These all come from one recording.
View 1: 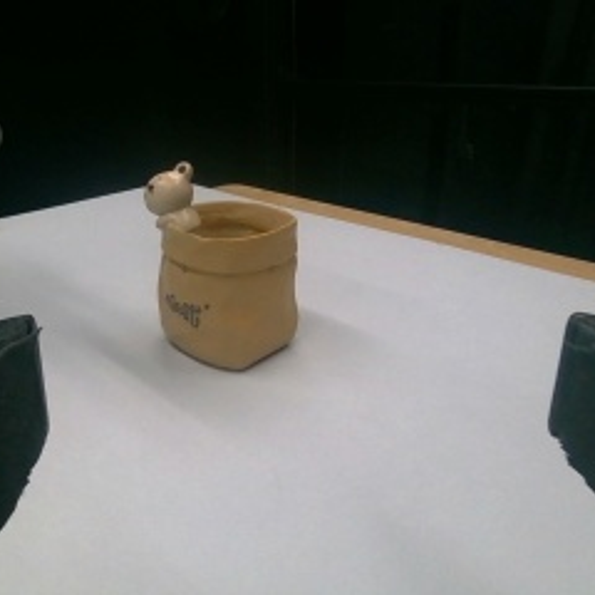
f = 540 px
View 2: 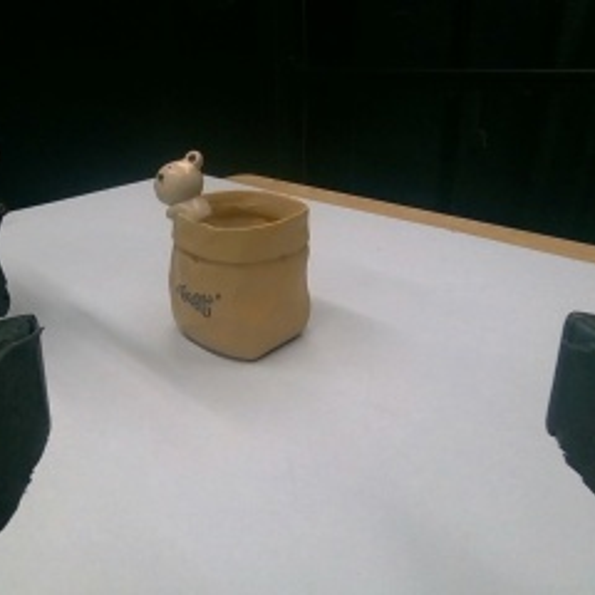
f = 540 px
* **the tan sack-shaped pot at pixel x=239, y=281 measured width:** 7.8 cm.
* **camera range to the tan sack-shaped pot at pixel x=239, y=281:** 28.0 cm.
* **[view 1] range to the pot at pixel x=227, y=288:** 28.1 cm.
